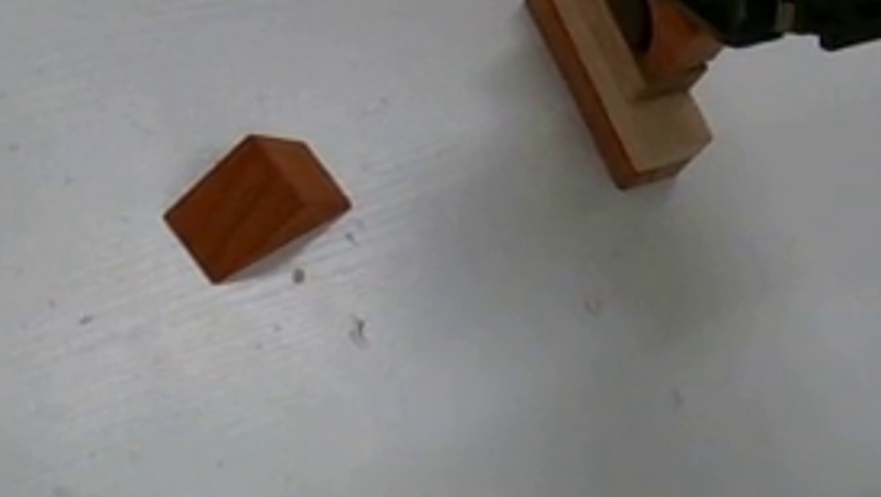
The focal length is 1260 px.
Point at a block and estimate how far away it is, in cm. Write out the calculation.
Position in the image: (264, 197)
Endpoints: (194, 253), (316, 159)
Apparent span = sqrt((316 - 194)**2 + (253 - 159)**2) = 154 px
Real span ~ 5.1 cm
Distance = focal length * real span / apparent span = 1260 * 5.1 / 154 = 41.7 cm
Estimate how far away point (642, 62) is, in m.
0.45
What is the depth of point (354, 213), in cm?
43.4
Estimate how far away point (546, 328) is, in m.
0.45
